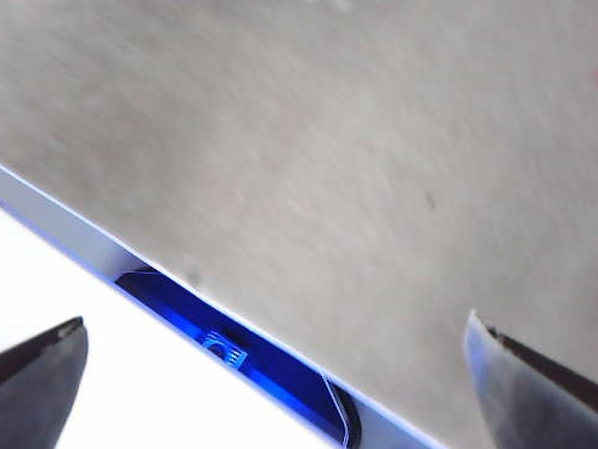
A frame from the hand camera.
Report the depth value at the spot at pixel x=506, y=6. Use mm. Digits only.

369

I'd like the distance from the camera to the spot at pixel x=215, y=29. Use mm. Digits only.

394

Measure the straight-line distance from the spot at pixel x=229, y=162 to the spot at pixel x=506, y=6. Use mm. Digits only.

212

